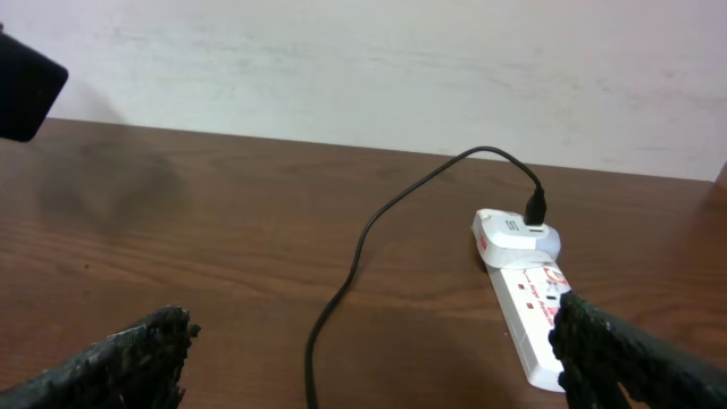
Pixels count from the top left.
Query: To drop the power strip at (518, 248) out of the shot soonest, which way should the camera pan, left or right?
Result: Left.
Query: Suppose a hand presses on the camera-view left side of the black plug at (534, 219) and shoves it sideways; will the black plug at (534, 219) go toward the gripper or away from the gripper?
Result: Away from the gripper.
Query: Gust hitting the power strip at (518, 248) on its centre-facing side: would it move left or right in the photo?
Result: Right.
